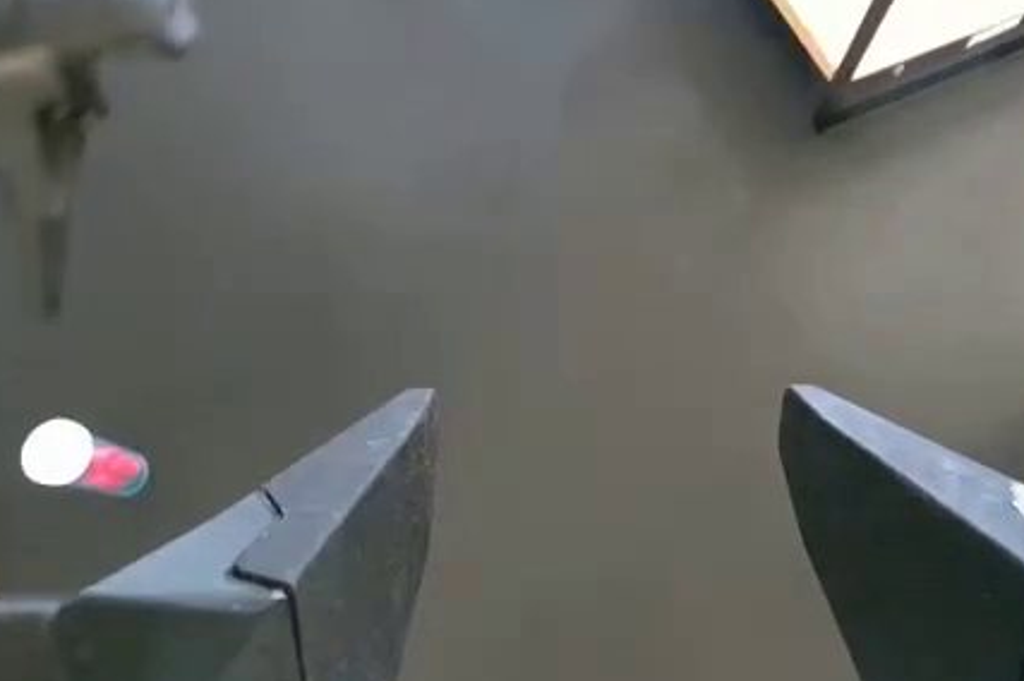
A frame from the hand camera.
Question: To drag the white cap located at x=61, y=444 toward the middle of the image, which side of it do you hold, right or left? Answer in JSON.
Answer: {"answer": "right"}

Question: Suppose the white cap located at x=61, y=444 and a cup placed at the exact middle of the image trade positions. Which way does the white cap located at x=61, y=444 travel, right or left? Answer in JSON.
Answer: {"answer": "right"}

